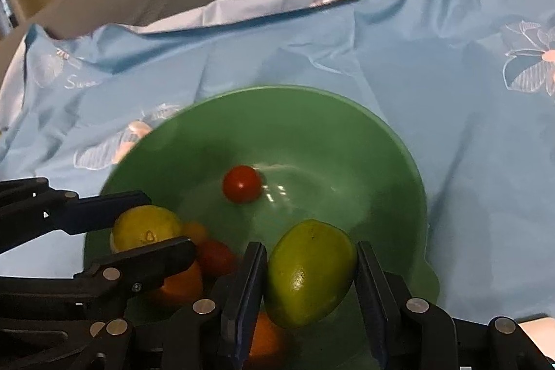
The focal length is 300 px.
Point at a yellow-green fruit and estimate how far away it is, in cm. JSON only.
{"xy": [312, 261], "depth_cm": 9.9}
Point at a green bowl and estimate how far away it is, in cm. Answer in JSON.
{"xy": [329, 161], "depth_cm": 22.8}
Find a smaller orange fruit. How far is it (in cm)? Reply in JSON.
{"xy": [269, 341], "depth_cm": 14.6}
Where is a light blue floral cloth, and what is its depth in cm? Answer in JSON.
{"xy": [499, 84], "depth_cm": 33.8}
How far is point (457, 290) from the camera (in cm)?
18.5
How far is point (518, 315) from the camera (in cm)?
16.2
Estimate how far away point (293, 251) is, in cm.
10.3
